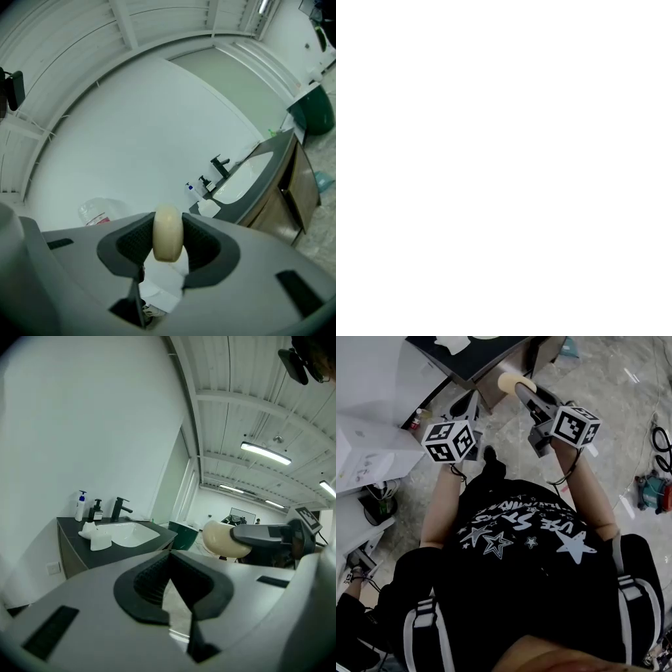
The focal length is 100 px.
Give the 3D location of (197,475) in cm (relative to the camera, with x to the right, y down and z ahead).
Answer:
(120.6, -118.0, 391.5)

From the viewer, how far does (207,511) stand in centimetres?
422.7

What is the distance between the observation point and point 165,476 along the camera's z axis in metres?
1.735

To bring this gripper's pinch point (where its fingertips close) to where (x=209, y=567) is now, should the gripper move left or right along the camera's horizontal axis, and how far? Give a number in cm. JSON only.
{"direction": "right", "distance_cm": 2.5}

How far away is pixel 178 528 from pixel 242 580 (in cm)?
207.4

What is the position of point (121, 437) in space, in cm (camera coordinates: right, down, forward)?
(-33.1, -47.6, 59.0)

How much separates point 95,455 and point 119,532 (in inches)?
21.40

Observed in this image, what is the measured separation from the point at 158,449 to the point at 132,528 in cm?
88.3

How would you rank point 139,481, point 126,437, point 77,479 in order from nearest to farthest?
point 77,479 < point 126,437 < point 139,481

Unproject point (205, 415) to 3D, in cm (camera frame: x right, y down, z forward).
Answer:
(73.4, -175.5, 148.9)

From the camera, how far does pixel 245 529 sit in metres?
0.130

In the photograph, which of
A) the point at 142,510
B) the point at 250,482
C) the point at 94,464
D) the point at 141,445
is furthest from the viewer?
the point at 250,482

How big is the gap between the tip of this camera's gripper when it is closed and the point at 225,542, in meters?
0.085

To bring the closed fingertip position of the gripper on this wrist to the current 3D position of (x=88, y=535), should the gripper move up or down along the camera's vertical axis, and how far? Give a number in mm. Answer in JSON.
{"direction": "down", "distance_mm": 70}

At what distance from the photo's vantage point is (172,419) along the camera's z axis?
3.492 feet

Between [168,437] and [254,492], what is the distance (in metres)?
4.751

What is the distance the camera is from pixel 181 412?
1215 millimetres

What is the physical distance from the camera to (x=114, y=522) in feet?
2.197

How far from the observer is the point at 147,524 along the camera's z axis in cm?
89.9

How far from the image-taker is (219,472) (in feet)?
12.435

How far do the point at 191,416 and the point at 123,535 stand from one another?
2.317 metres

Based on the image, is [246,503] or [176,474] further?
[246,503]

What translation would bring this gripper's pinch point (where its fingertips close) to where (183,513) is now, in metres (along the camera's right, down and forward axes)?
(0.578, 0.311, 3.618)

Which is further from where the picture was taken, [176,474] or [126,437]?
[176,474]

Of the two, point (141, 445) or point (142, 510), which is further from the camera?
point (142, 510)

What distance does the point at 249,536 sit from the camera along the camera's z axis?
11.9cm

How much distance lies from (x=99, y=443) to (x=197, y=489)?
4141mm
